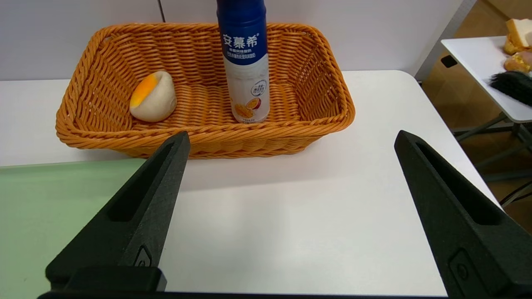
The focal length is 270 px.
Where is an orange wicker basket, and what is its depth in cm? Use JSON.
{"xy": [131, 50], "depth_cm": 36.7}
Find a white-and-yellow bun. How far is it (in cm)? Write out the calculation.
Pixel: (152, 103)
Endpoints: (130, 99), (174, 94)
Apparent size = √((174 − 130)² + (99 − 94)²) = 44 px
True size ≈ 5.7 cm
Distance from the camera = focal length × true size / apparent size = 270 × 5.7 / 44 = 35.0 cm
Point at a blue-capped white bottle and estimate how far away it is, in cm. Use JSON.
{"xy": [241, 13], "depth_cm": 23.6}
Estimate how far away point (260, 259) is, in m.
0.282
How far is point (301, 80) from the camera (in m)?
0.404
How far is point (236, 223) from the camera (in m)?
0.304
